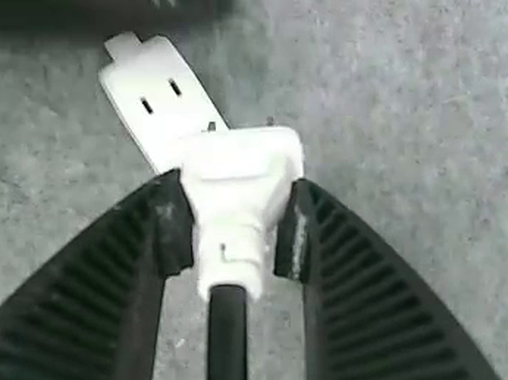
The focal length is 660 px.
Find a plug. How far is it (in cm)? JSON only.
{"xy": [153, 88], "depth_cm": 23.4}
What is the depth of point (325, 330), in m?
0.093
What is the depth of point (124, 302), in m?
0.095
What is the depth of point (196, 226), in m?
0.122
